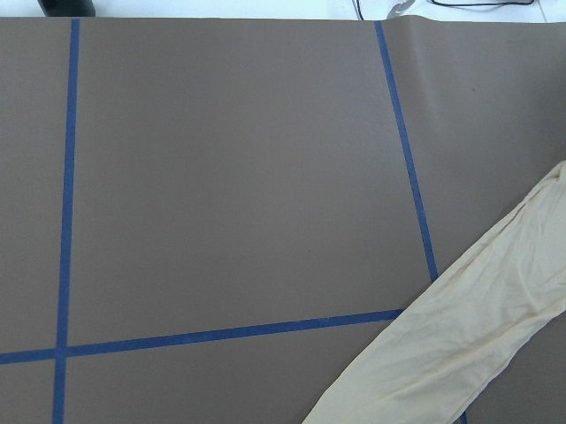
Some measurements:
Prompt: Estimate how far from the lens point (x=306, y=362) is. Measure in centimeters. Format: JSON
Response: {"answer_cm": 42.7}

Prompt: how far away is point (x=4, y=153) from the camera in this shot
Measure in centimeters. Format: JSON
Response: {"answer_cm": 44.5}

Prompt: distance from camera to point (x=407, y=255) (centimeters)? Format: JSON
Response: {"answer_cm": 48.1}

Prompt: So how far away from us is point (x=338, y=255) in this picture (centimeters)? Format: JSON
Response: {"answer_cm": 46.8}

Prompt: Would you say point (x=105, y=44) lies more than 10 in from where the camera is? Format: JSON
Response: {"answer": true}

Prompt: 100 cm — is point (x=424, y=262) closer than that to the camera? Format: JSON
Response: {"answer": true}

